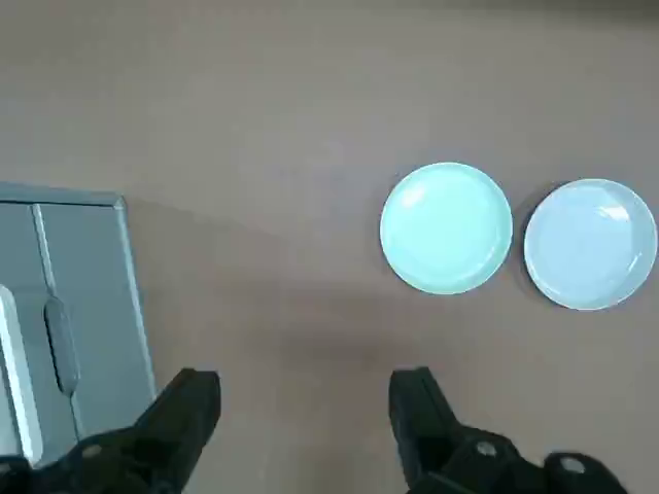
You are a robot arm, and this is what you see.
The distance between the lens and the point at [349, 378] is 23.3 inches.
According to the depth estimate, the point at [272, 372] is 23.3 inches from the camera.
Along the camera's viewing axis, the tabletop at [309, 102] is 22.2 inches out.
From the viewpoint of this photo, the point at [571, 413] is 23.2 inches away.
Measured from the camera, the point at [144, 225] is 22.8 inches away.
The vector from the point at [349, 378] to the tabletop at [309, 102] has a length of 16.0 inches.
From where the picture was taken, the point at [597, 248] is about 22.5 inches away.
